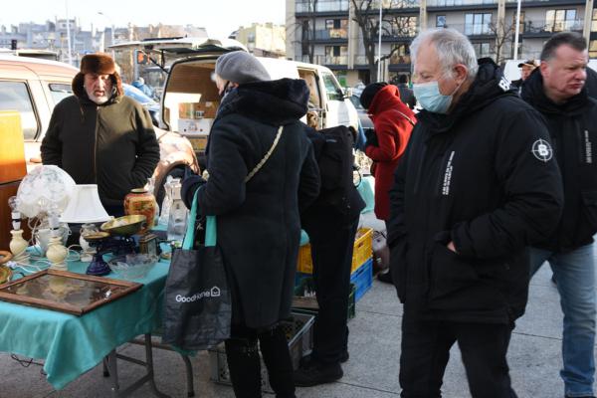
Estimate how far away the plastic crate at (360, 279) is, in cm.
465.4
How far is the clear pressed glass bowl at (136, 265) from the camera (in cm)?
255.3
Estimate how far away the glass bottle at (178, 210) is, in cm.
327.7
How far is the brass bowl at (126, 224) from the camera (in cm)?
268.3
